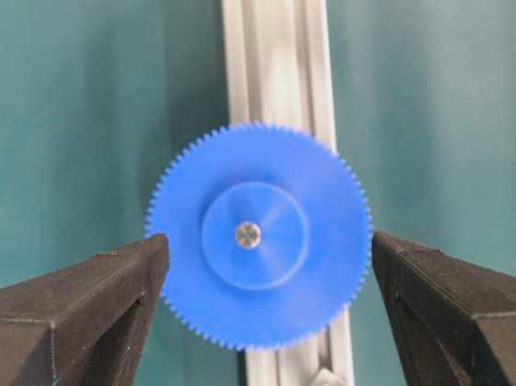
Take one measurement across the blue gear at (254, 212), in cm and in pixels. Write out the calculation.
Actual size ~ 12.3 cm
Edge pixels: (231, 128), (291, 344)
Size in pixels = sqrt((291 - 231)**2 + (344 - 128)**2) = 224 px
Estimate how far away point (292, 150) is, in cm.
32.1
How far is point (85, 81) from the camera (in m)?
0.387
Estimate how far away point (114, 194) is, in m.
0.381
